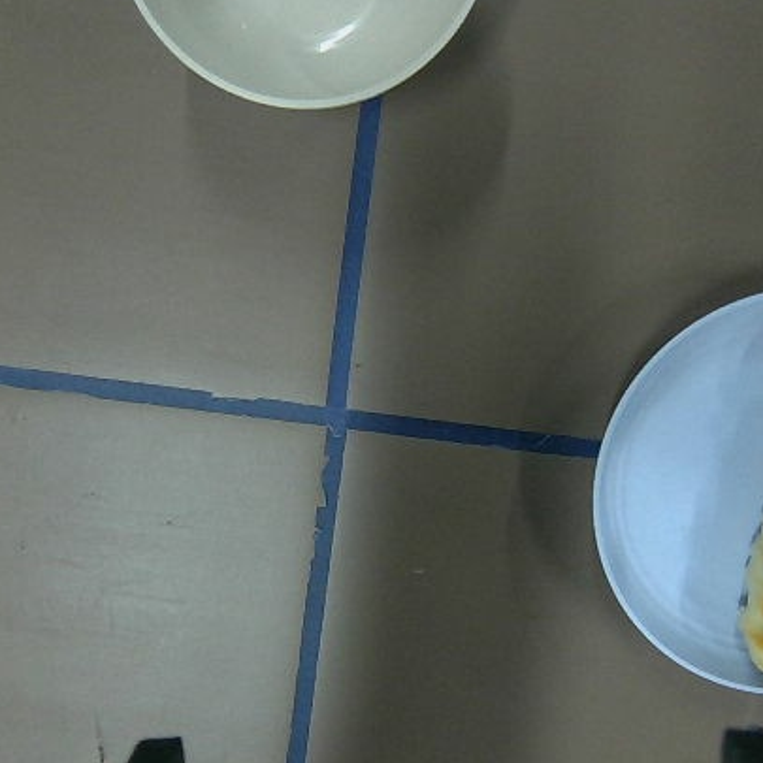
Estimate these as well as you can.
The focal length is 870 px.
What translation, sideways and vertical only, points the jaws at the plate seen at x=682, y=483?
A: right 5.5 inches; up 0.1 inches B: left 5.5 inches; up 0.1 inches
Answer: A
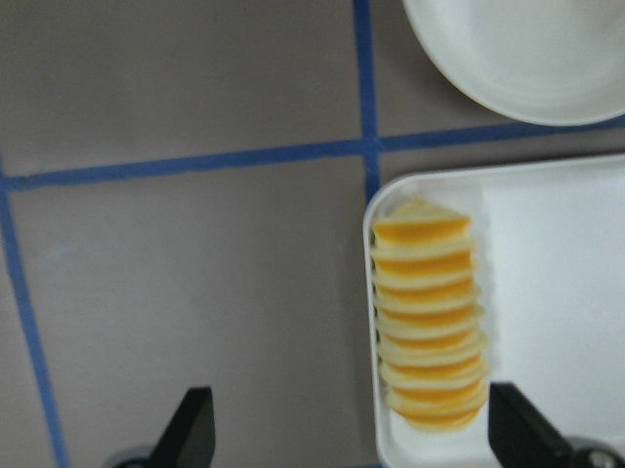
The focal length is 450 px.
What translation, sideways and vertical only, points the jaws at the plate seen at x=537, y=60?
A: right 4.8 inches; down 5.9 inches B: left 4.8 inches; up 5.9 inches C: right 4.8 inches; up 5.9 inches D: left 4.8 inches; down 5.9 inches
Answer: C
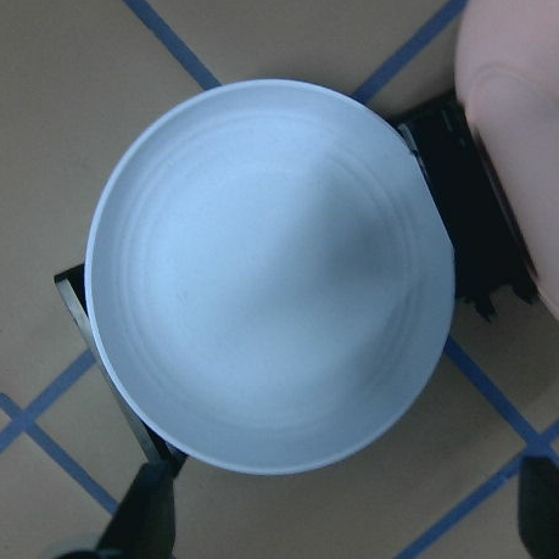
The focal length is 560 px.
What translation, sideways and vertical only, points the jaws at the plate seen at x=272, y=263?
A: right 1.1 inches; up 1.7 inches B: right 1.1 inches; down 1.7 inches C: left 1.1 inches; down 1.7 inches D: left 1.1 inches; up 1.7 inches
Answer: D
